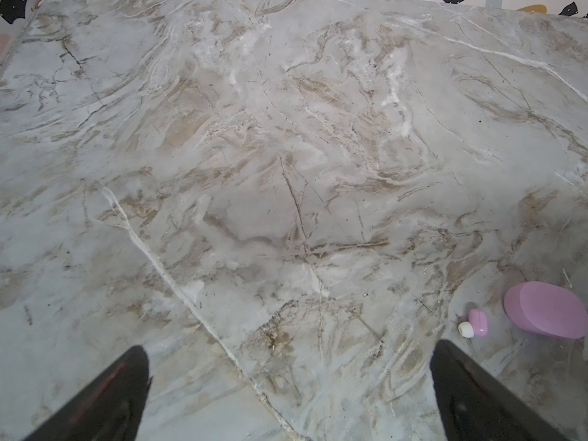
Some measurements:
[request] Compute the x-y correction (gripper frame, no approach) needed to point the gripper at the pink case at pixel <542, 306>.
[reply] Right by 21.8 cm; down by 9.7 cm.
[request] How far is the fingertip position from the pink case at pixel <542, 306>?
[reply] Roughly 26.4 cm.
